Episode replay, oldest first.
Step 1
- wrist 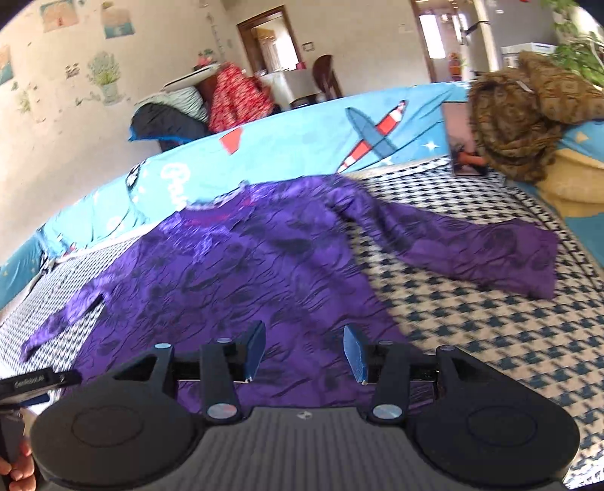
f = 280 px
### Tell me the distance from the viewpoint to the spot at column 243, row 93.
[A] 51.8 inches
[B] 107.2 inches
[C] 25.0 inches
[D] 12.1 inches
A

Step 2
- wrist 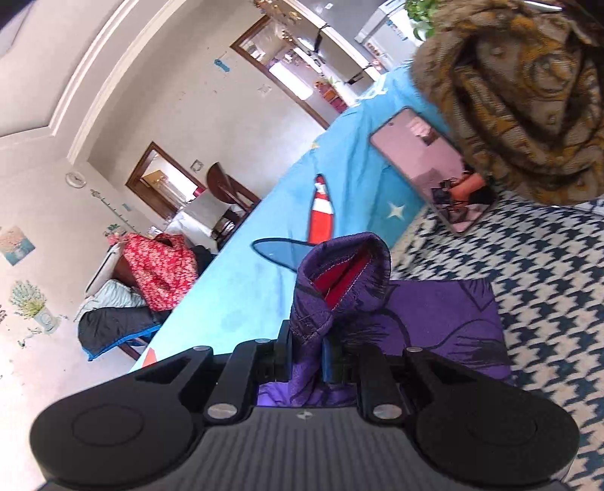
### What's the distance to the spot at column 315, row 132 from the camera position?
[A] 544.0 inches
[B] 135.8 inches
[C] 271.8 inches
B

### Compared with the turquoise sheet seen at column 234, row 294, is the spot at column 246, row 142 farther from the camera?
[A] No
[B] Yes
B

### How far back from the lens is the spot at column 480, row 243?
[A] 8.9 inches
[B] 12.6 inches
A

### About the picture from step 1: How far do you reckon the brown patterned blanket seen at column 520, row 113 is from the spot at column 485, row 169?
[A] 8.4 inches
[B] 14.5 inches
A

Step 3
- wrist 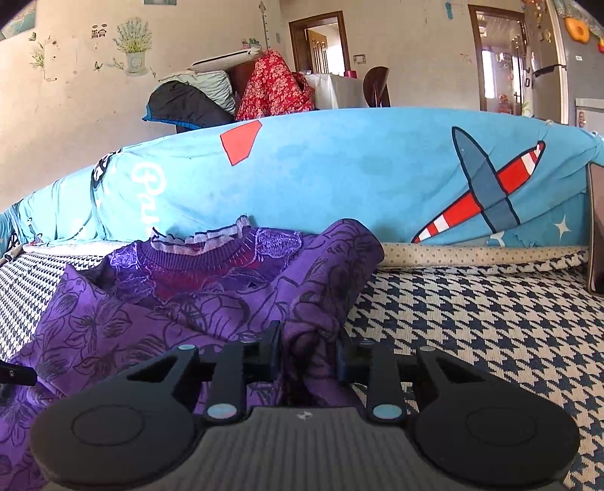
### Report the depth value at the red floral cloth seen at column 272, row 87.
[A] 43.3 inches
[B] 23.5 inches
A

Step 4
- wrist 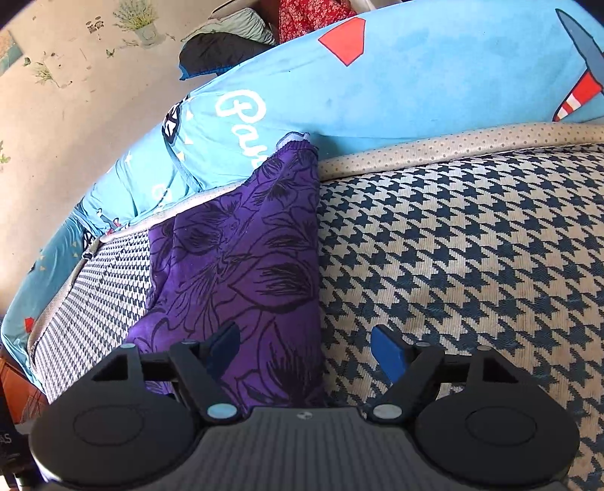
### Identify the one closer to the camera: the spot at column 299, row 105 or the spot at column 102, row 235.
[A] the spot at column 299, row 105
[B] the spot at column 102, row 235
A

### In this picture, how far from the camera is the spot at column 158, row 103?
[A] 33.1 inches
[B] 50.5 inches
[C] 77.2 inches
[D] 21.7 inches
B

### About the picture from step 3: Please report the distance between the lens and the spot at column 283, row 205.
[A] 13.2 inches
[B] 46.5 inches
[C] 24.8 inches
A

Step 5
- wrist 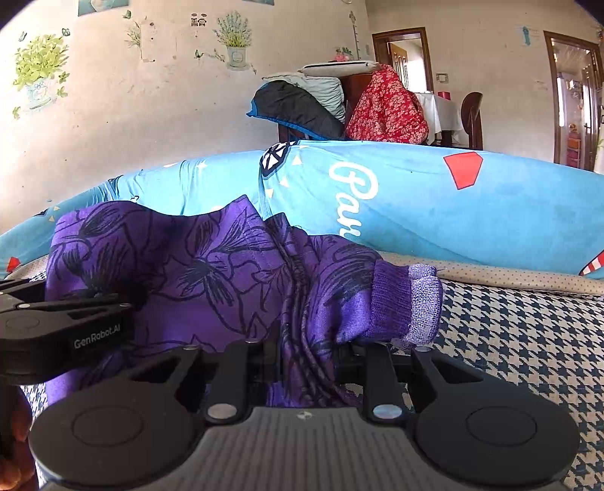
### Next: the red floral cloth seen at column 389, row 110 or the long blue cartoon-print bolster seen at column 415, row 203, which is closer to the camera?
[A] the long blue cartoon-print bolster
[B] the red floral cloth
A

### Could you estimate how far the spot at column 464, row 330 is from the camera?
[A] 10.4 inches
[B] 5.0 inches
A

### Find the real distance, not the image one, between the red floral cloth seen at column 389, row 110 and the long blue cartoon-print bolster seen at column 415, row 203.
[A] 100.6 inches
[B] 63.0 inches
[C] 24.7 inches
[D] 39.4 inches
D

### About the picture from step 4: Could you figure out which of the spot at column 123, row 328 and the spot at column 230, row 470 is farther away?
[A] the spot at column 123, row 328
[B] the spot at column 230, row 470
A

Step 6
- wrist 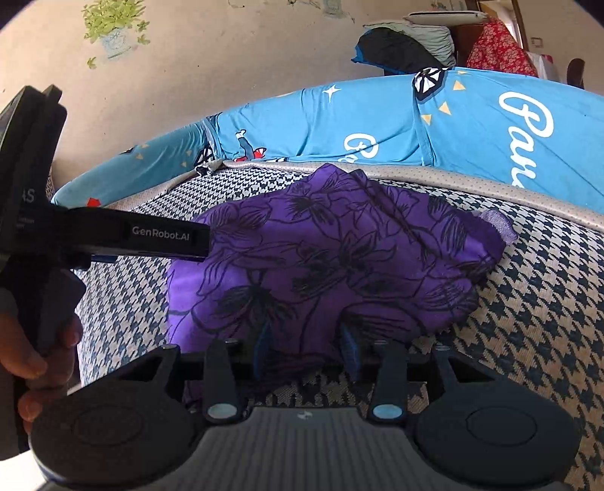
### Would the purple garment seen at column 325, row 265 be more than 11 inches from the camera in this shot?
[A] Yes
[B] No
B

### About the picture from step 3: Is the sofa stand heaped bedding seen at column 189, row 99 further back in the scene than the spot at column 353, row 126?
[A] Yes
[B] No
A

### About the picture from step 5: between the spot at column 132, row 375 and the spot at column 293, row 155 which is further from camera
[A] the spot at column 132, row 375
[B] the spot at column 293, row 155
B

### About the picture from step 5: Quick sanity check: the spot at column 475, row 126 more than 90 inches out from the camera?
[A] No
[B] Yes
A

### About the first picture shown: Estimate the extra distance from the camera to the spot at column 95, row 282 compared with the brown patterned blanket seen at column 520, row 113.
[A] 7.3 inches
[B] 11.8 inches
B

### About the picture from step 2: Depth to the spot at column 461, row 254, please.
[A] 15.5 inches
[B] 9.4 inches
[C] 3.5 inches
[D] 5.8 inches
B

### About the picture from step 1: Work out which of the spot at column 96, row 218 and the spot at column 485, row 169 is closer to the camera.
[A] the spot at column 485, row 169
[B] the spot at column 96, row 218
A

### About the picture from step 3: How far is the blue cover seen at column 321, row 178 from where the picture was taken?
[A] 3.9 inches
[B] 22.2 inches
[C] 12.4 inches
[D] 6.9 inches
C

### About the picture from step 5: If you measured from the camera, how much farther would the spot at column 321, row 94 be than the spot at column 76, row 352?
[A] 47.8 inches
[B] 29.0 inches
A

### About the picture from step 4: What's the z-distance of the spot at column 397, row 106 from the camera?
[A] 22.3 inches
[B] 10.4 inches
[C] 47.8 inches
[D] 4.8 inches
B

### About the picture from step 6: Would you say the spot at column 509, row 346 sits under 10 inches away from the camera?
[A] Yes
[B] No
A

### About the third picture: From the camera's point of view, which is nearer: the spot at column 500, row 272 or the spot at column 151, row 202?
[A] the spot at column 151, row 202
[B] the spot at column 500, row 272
B

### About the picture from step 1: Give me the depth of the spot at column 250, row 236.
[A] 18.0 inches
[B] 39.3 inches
A

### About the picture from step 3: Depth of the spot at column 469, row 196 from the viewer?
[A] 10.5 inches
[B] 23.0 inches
A

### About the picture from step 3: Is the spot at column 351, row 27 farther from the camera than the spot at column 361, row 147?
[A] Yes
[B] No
A

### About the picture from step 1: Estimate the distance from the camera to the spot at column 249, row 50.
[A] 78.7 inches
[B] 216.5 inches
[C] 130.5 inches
C

